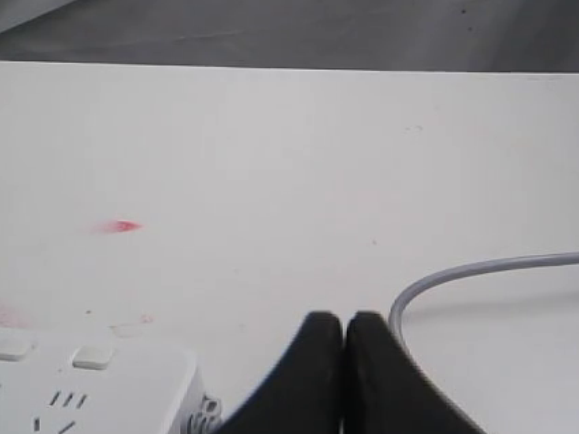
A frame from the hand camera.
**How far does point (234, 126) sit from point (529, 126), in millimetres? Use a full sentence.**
In the real scene, point (529, 126) and point (234, 126) are separated by 257 millimetres, point to point.

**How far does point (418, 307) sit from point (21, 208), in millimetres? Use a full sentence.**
In the real scene, point (21, 208) and point (418, 307) are separated by 295 millimetres, point to point.

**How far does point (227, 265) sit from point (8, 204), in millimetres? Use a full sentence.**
In the real scene, point (8, 204) and point (227, 265) are separated by 182 millimetres, point to point.

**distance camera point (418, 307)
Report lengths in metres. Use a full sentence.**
The distance between the lens and point (418, 307) is 0.392 metres.

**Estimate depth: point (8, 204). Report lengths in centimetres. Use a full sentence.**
Along the camera's viewing axis, point (8, 204) is 50.5 centimetres out.

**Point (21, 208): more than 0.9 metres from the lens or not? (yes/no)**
no

